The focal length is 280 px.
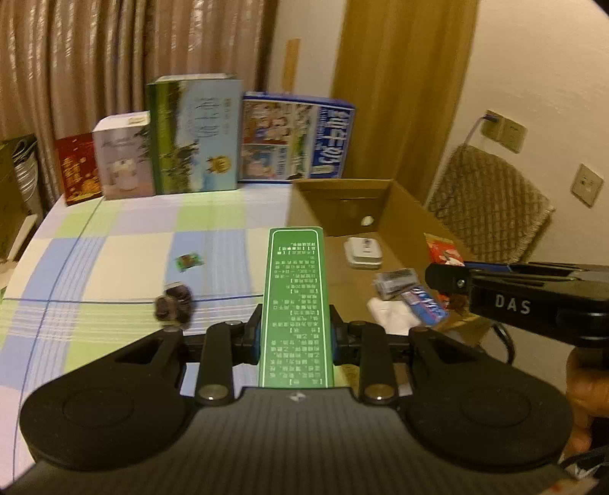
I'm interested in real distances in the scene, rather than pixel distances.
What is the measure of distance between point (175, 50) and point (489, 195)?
5.028 feet

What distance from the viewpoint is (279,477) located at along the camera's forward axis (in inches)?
1.42

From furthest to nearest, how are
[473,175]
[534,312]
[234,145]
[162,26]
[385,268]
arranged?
[162,26]
[473,175]
[234,145]
[385,268]
[534,312]

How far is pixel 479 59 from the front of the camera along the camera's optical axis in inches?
26.91

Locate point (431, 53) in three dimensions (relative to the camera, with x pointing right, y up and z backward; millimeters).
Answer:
(432, 605, -691)

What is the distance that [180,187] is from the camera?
2.084 feet

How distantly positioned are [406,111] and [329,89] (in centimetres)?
27.9

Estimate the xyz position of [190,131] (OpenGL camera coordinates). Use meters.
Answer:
(-0.233, 0.239, -0.559)

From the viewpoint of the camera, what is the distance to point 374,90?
73.7 centimetres

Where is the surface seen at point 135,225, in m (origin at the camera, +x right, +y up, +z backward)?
(-0.340, 0.033, -0.529)

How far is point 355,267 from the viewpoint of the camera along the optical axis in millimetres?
515

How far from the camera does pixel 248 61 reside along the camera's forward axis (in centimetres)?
127.1

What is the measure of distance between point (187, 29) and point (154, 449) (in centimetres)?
158.8

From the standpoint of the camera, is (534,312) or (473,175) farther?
(473,175)

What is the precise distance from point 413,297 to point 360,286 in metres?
0.10

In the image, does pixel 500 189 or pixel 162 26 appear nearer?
pixel 500 189

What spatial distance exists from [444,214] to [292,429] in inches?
39.75

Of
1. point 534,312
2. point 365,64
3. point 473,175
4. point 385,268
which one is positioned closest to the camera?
point 534,312

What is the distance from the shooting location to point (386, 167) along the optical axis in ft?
3.04

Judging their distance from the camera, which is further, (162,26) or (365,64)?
(162,26)

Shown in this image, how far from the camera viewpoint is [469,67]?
0.74m

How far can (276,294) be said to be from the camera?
128 millimetres

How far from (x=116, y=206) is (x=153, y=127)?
20.6cm
